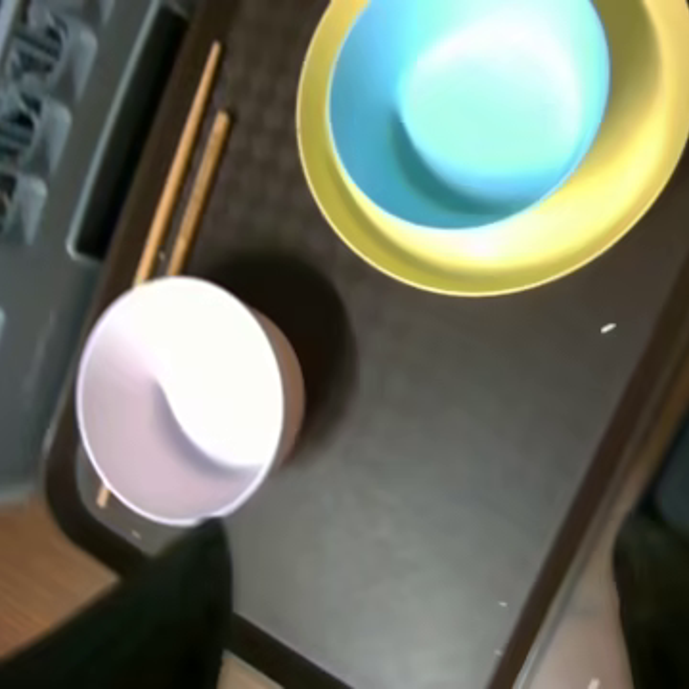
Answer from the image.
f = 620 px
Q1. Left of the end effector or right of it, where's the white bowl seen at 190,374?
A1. left

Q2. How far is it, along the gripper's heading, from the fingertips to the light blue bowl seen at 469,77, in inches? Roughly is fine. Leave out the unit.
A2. 10

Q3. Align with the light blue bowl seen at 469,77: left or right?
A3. right

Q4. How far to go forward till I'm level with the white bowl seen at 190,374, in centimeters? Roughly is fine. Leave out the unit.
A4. 23

